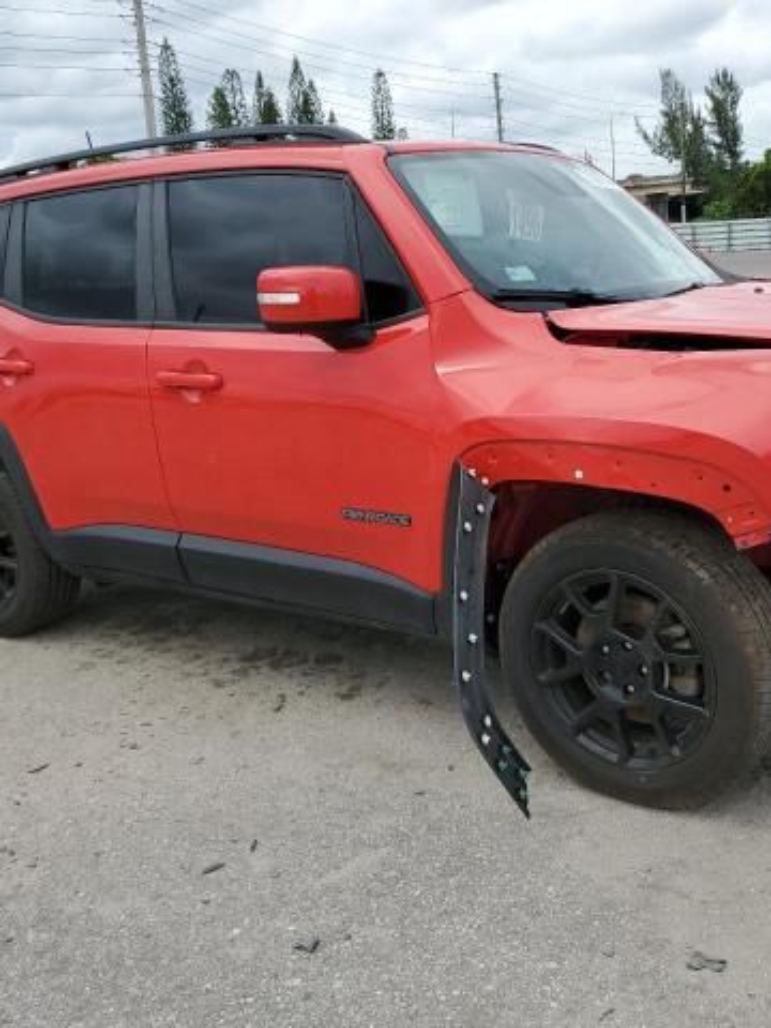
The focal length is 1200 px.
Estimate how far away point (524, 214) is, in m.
3.90
